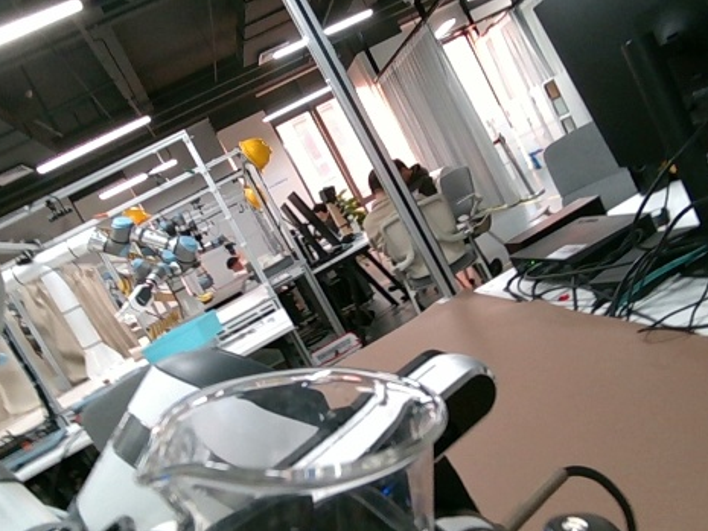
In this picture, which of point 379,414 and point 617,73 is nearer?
point 379,414

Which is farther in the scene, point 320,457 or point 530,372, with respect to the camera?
point 530,372

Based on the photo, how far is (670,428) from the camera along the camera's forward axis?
0.517 metres

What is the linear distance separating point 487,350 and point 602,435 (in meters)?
0.365

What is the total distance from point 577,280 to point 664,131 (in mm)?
295

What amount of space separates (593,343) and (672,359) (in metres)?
0.136

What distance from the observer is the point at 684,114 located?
28.78 inches

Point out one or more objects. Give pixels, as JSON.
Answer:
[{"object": "transparent cup", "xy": [297, 481]}]

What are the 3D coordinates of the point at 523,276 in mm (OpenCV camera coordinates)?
(330, 21, 1140)

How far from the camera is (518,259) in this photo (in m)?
1.201

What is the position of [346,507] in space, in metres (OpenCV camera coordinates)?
(-0.001, 0.040, 0.098)

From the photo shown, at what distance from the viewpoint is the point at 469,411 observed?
227 millimetres

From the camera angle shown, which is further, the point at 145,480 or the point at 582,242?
the point at 582,242

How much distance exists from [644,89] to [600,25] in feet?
0.559

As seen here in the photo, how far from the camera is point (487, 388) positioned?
9.14 inches

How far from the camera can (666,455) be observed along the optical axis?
19.10 inches

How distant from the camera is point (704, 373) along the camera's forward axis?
0.567 m

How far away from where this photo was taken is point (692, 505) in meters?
0.420
